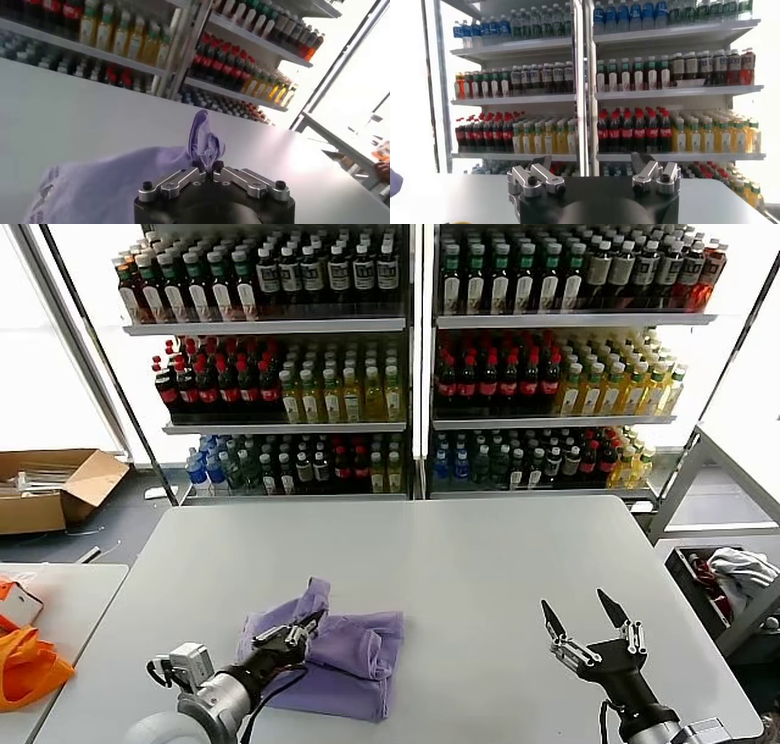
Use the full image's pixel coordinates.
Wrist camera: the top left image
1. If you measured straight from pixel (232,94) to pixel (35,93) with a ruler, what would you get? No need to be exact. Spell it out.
one hundred five centimetres
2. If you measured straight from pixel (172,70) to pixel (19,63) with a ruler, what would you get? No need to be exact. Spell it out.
sixty-four centimetres
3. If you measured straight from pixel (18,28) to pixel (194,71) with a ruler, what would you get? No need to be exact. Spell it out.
eighty-one centimetres
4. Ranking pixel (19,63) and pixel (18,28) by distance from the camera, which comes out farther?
pixel (18,28)
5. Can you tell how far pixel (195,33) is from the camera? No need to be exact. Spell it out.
ninety-four centimetres
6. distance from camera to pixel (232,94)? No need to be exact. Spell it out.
one hundred twenty-eight centimetres
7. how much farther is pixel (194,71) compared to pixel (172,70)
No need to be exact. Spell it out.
sixteen centimetres
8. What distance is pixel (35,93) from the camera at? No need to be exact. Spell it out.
thirty-eight centimetres
